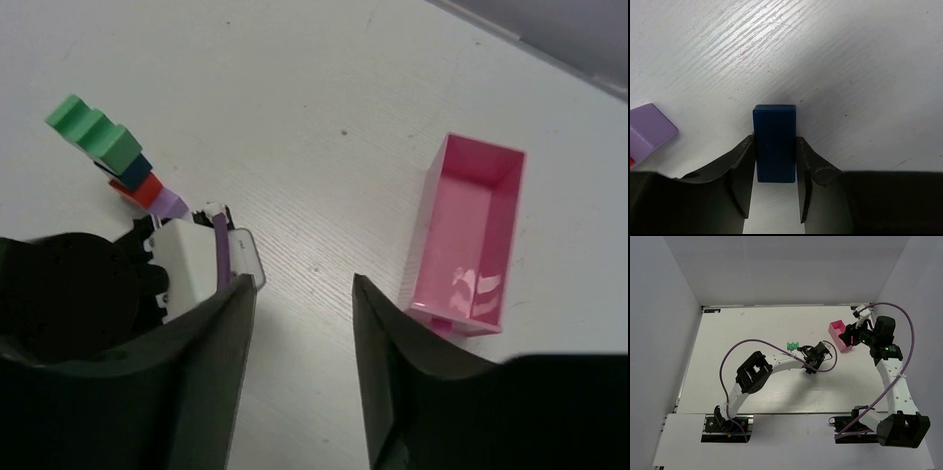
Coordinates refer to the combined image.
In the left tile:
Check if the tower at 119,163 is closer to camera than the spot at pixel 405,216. Yes
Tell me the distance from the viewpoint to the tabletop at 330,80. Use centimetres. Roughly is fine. 47 cm
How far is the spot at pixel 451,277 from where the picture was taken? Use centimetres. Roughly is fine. 40 cm
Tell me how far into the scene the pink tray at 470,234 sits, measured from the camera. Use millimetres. 410 mm
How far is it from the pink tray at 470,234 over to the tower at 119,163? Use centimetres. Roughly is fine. 33 cm
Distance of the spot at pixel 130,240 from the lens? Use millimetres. 272 mm
